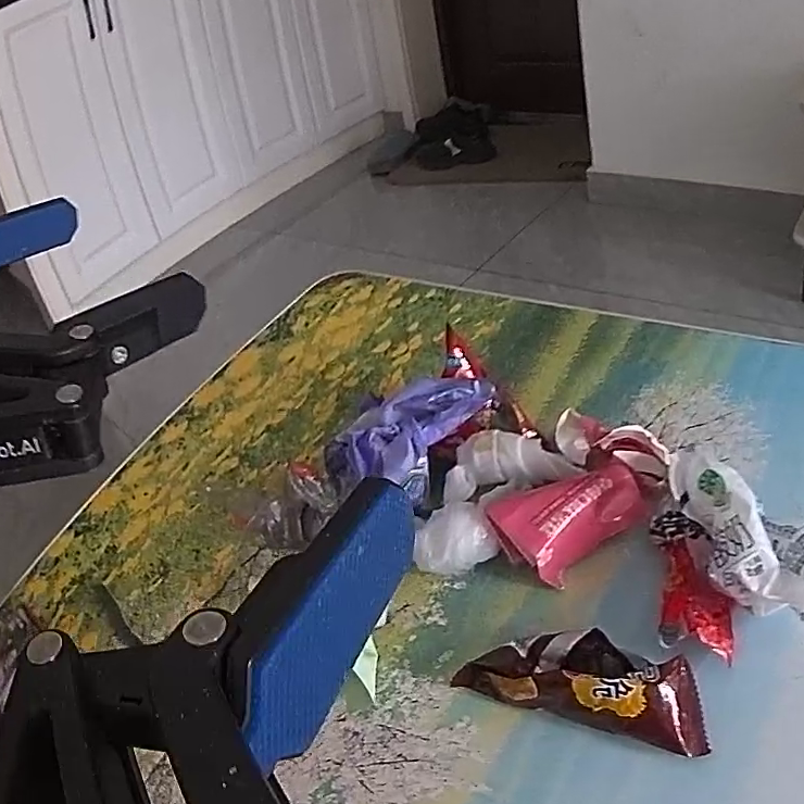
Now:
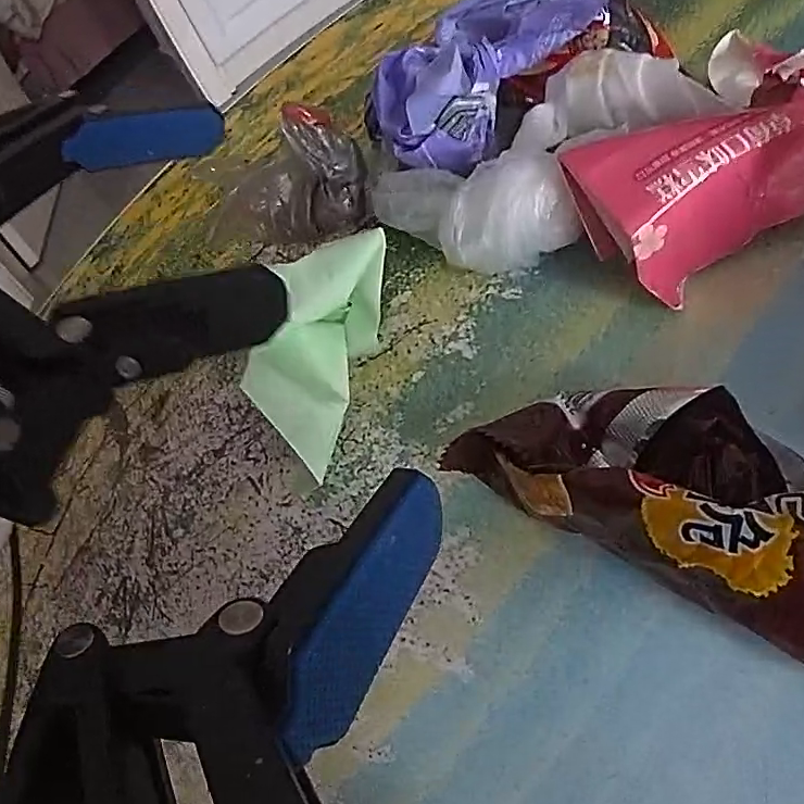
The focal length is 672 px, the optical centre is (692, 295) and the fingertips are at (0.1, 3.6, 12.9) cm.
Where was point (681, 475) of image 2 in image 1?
[585, 669]
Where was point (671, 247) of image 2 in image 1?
[555, 557]
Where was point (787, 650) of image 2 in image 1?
[651, 743]
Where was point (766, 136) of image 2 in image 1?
[599, 491]
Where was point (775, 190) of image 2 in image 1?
[607, 518]
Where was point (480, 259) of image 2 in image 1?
[441, 567]
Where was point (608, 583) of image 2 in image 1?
[555, 731]
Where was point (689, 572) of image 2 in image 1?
[598, 713]
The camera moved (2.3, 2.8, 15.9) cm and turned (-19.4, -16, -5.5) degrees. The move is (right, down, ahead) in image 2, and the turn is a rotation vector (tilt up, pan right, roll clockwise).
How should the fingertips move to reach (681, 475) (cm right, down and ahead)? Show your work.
In image 1: (585, 669)
Lens distortion: too large to triangulate
Depth: about 13.3 cm
Right of the camera = (x - centre x) * depth / focal length = (681 - 692) * 13.3 / 672 = -0.2 cm
Down from the camera = (y - centre y) * depth / focal length = (475 - 295) * 13.3 / 672 = 3.6 cm
Offset = (right, down, depth) - fingertips = (-0.2, 3.6, 13.3) - (0.1, 3.6, 12.9) = (-0.3, 0.0, 0.4) cm
Would the fingertips close on that exact spot? yes
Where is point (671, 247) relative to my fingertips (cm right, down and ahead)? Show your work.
In image 1: (555, 557)
Lens distortion: too large to triangulate
Depth: about 17.9 cm
Right of the camera = (x - centre x) * depth / focal length = (671 - 692) * 17.9 / 672 = -0.6 cm
Down from the camera = (y - centre y) * depth / focal length = (247 - 295) * 17.9 / 672 = -1.3 cm
Offset = (right, down, depth) - fingertips = (-0.6, -1.3, 17.9) - (0.1, 3.6, 12.9) = (-0.7, -4.9, 5.0) cm
Would the fingertips close on that exact spot? no
